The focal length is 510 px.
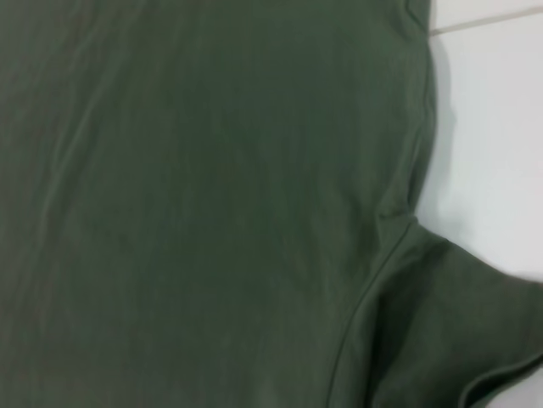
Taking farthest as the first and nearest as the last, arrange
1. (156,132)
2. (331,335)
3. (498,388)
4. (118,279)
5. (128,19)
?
1. (128,19)
2. (156,132)
3. (118,279)
4. (331,335)
5. (498,388)

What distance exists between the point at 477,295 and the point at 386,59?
0.479 ft

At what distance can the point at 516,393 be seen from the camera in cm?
20.3

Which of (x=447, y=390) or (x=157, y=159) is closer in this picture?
(x=447, y=390)

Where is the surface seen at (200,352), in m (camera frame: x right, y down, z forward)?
(-0.038, 0.074, 0.262)

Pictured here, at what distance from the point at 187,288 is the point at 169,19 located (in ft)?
0.718

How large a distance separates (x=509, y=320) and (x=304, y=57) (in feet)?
0.639

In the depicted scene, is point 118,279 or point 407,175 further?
point 118,279

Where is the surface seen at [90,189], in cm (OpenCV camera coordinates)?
(-12.4, -1.1, 34.6)

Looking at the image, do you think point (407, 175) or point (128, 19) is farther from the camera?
point (128, 19)

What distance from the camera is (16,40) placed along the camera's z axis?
0.467m

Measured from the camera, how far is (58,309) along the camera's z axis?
31.2 cm

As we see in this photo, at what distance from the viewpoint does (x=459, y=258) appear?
22.9 cm

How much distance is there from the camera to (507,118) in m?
0.255

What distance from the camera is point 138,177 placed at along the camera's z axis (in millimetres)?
334

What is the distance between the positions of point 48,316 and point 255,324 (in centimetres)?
13.8

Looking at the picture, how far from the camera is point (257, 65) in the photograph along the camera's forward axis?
33.6 centimetres

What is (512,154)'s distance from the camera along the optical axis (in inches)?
9.69

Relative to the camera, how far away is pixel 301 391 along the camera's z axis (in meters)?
0.233

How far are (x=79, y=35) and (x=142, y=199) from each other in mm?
191

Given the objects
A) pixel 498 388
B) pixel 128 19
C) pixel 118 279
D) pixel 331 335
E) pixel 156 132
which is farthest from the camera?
pixel 128 19

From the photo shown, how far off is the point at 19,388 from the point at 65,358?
34 mm

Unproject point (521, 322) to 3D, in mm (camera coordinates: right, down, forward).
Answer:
(100, 47, 211)
